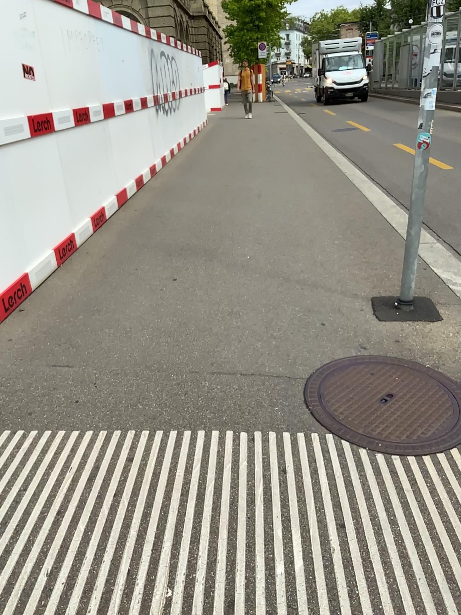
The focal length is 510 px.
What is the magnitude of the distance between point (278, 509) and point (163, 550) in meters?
0.42

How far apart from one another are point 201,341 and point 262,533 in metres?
1.36

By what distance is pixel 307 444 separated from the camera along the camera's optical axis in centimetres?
209

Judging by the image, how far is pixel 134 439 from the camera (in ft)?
7.01

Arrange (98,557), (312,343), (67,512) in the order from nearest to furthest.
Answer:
(98,557) → (67,512) → (312,343)

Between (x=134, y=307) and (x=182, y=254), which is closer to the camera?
(x=134, y=307)

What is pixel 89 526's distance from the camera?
5.67ft

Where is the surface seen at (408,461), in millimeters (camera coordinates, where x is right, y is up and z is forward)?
(689, -606, 1996)

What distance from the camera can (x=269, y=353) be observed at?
9.06ft

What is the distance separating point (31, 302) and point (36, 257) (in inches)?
17.1

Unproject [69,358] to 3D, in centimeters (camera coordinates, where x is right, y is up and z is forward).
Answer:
(-87, -28, 277)

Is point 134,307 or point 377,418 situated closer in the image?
point 377,418

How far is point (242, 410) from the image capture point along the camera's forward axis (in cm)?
231

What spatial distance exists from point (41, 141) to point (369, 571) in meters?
3.62

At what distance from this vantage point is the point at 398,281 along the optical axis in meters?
3.51

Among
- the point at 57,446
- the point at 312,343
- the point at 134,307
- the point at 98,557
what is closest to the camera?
the point at 98,557

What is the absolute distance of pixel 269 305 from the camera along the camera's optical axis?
331 centimetres

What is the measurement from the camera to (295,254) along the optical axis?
4.16 meters

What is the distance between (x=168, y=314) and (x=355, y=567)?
1.98 metres

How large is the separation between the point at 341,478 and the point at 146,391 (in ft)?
3.33

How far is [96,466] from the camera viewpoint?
6.55 ft

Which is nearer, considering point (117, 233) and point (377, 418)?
point (377, 418)

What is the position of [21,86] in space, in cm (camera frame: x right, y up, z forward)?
(-145, 151, 353)
